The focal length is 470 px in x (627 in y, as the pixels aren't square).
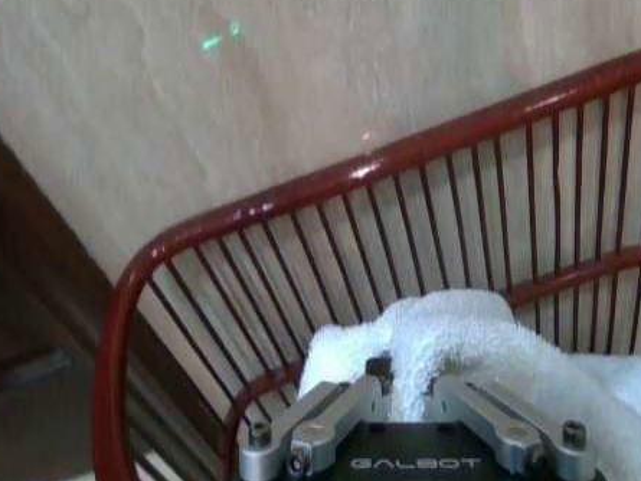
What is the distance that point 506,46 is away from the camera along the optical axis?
9.20 inches

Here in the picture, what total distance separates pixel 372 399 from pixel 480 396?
38 millimetres

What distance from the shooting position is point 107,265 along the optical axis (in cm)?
31.3

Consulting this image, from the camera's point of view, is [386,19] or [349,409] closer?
[349,409]

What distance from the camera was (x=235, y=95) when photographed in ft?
0.797

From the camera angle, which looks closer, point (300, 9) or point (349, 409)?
point (349, 409)

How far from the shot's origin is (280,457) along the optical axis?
14.0 centimetres

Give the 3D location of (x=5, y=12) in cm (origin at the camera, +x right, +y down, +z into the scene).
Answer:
(-13.8, -7.6, 22.2)

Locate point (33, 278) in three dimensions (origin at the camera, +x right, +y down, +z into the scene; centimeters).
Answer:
(-16.9, 1.7, 30.2)

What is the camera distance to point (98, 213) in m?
0.287

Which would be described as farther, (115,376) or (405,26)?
(115,376)

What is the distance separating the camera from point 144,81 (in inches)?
9.41

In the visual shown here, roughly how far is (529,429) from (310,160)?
16.8 cm

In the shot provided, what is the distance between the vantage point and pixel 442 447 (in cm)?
14.2

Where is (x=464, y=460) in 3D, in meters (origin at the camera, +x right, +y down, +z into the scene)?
(0.043, 0.048, 0.135)

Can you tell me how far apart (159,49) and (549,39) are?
0.645 feet

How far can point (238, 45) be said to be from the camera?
0.229 metres

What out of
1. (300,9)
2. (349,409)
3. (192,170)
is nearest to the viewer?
(349,409)

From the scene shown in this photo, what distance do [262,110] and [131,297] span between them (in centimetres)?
12.7

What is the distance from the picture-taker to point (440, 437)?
0.147m

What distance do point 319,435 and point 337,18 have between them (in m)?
0.146

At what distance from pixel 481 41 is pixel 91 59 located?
191mm

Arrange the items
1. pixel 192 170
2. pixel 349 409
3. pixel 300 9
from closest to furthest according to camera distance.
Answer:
pixel 349 409 < pixel 300 9 < pixel 192 170
